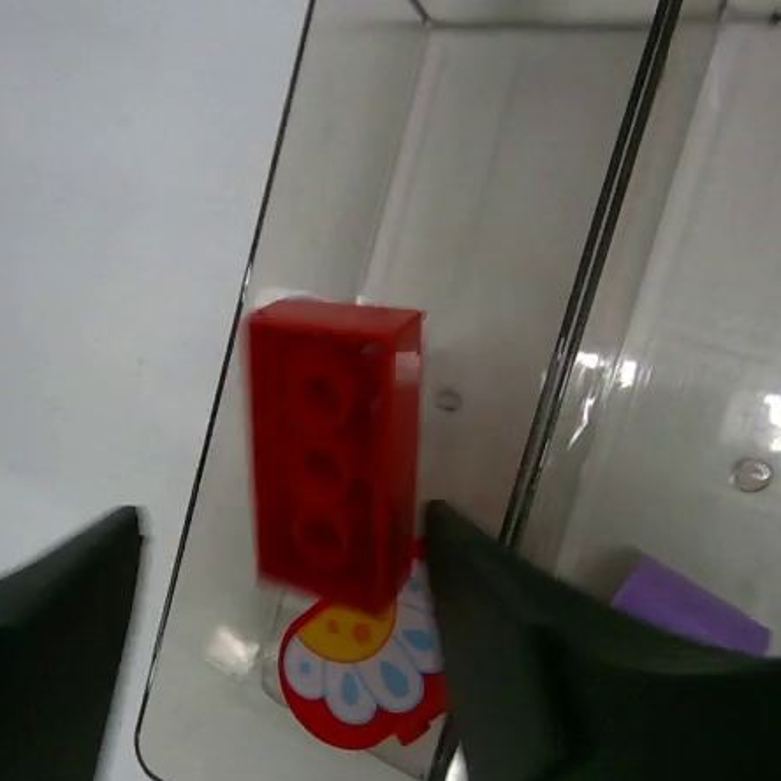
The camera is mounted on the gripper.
After trading the spots of the small red lego located at column 333, row 364 and the purple block located at column 658, row 593, which way would the small red lego located at column 333, row 364 have moved in the picture, right or left?
right

Numbering them 1 and 2 from the right in this photo, which gets number 1, the small red lego located at column 333, row 364 or the purple block located at column 658, row 593?
the purple block

Trimming the image from the top edge downward, which of the small red lego located at column 333, row 364 or the purple block located at column 658, row 593 stays visible longer?
the purple block

